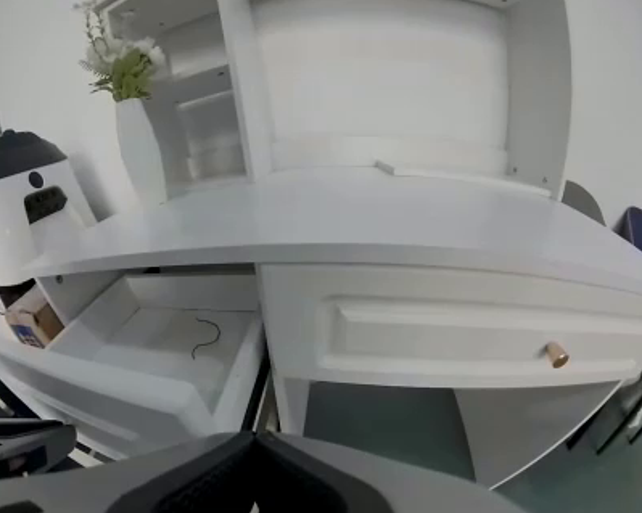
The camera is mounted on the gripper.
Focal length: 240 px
What's the straight distance from the surface at [462, 446] over to the surface at [65, 436], in cm? Return JSON. Answer: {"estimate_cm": 106.0}
What's the range from the camera to the surface at [182, 192], in cm? Return JSON. Answer: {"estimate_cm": 51.0}
Is the surface at [407, 201] more distant from the camera than 16 centimetres? Return JSON. Answer: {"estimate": true}
What's the z-distance of the surface at [433, 291] from the camera, in cm? Return JSON. Answer: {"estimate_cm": 19.2}
Would you say the surface at [65, 436] or the surface at [454, 415] is farther from the camera? Return JSON. Answer: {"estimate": "surface at [454, 415]"}
From the surface at [182, 192], how far is the surface at [433, 291], in cm? Return JSON. Answer: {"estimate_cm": 54.2}
Depth reading at the surface at [377, 451], in cm? Return JSON. Answer: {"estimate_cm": 65.7}
Q: distance between the surface at [454, 415] and the surface at [377, 451], in cm? Return JSON. Answer: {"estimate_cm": 34.6}
